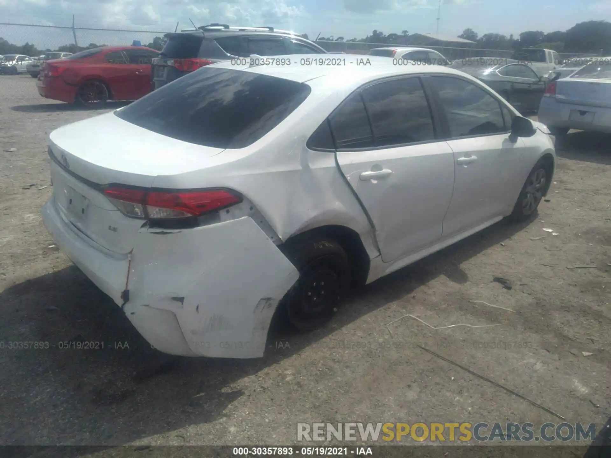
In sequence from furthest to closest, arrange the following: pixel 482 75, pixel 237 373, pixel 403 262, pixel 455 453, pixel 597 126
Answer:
pixel 482 75
pixel 597 126
pixel 403 262
pixel 237 373
pixel 455 453

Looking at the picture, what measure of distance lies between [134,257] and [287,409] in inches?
43.2

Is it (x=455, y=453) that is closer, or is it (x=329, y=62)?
(x=455, y=453)

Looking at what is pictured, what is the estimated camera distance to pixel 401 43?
22.8 meters

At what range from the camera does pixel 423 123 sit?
3.62 meters

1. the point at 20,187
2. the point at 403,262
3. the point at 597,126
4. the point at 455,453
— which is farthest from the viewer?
the point at 597,126

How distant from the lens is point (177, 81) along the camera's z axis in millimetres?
3734

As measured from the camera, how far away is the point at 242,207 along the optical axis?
2.51 m

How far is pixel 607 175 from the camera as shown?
286 inches

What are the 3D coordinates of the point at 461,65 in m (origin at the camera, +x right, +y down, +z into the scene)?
(4.15, -4.36, 13.52)

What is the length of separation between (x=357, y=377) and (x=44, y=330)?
6.44ft

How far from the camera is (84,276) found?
12.3 ft

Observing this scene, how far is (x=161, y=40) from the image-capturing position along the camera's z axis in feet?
54.9

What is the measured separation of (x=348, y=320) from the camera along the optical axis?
3.44 metres

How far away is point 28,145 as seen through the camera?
775 centimetres

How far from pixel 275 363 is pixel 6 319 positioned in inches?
70.4

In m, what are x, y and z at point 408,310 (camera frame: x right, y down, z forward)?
(0.73, 0.58, 3.59)

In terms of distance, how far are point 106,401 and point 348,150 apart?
194 cm

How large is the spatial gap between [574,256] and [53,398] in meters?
4.22

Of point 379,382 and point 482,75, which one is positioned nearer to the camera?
point 379,382

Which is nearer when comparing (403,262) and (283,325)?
(283,325)

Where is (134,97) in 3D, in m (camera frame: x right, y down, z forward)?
(-4.17, -3.22, 12.42)

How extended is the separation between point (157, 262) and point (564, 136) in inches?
369
